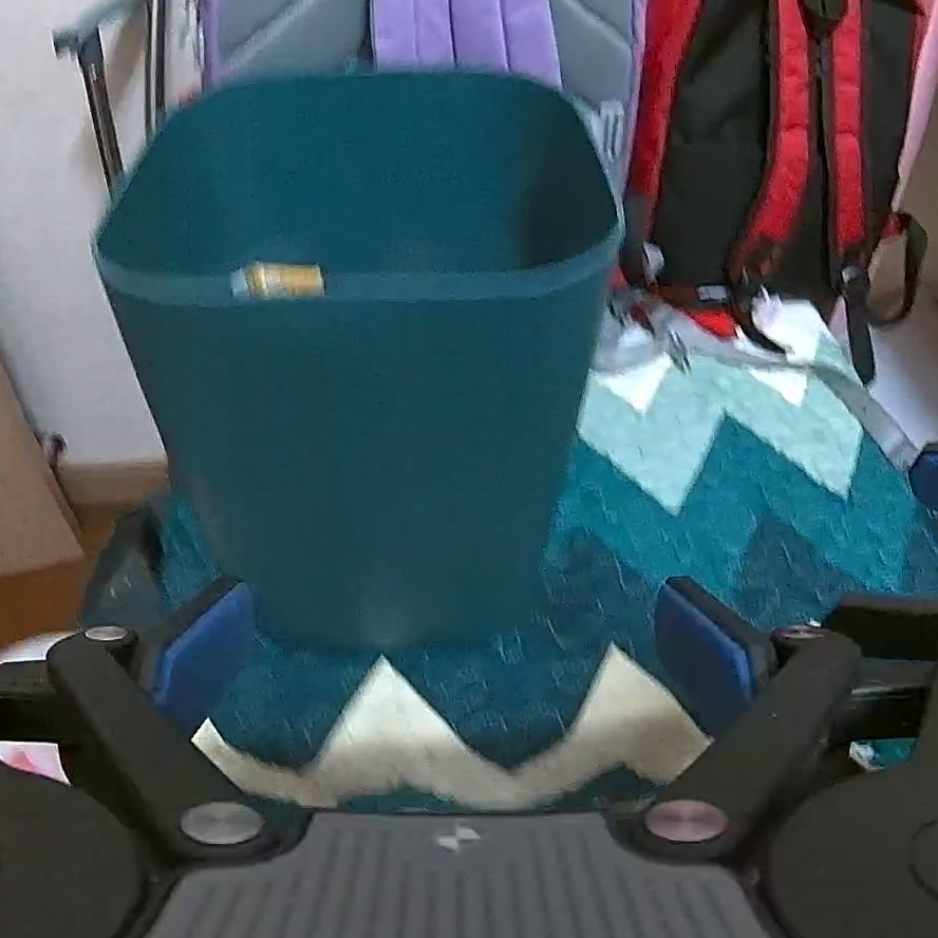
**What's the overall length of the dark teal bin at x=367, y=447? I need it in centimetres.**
The longest measurement of the dark teal bin at x=367, y=447 is around 34.4 cm.

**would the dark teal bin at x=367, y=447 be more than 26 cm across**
no

